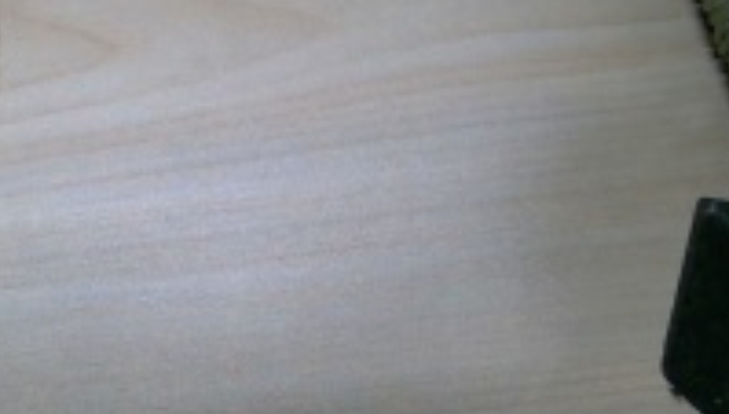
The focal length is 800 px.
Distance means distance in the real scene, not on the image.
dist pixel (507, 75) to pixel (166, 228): 7.0 cm
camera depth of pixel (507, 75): 15.6 cm
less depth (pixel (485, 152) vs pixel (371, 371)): Pixel (371, 371)
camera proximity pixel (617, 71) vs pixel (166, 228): Pixel (166, 228)
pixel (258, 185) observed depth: 14.0 cm
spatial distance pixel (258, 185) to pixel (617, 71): 7.2 cm
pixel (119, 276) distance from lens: 12.9 cm
